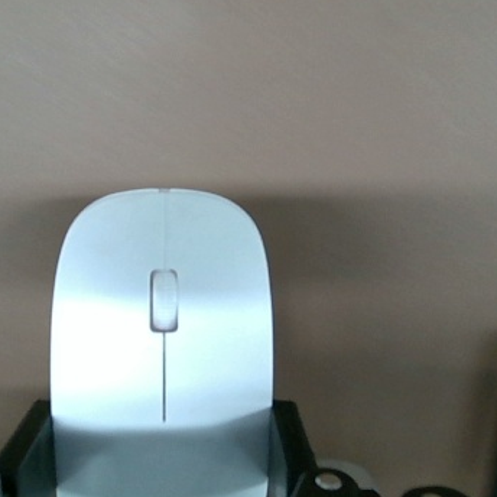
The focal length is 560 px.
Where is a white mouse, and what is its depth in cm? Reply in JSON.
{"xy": [162, 354], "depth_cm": 13.6}
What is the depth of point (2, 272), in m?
0.18
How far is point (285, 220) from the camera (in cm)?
18.4
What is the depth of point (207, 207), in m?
0.14
